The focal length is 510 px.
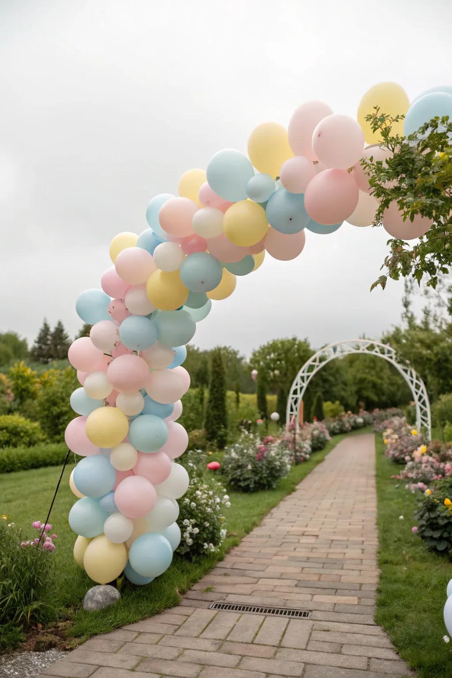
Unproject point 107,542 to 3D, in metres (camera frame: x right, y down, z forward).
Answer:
(-0.92, 1.59, 4.01)

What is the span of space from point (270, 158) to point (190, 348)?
52.4ft

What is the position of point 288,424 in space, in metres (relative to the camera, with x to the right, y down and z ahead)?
(1.74, 2.41, 14.35)

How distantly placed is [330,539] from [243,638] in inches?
118

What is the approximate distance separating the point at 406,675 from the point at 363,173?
9.85 feet

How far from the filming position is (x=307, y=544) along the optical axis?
6.10 meters

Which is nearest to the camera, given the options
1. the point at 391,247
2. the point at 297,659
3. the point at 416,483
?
the point at 391,247

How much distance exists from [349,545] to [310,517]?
1505 millimetres

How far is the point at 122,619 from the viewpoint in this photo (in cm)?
375

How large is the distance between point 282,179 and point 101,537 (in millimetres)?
3026

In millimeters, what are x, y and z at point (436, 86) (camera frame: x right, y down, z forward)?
(1197, -1436, 2912)

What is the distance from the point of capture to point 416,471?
8789 mm

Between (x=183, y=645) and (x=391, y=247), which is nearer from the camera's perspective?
(x=391, y=247)

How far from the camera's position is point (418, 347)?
15938mm

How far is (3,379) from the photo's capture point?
1834cm

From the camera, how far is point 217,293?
442cm

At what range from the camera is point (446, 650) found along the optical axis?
3230 millimetres

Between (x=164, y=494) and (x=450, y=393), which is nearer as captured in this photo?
(x=164, y=494)

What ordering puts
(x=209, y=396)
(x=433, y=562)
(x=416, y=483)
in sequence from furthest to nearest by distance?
(x=209, y=396), (x=416, y=483), (x=433, y=562)

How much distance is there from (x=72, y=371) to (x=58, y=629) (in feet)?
37.8

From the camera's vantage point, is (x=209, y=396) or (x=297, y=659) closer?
(x=297, y=659)

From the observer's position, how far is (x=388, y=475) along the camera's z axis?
11.5 meters

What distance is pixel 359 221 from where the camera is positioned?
3637mm
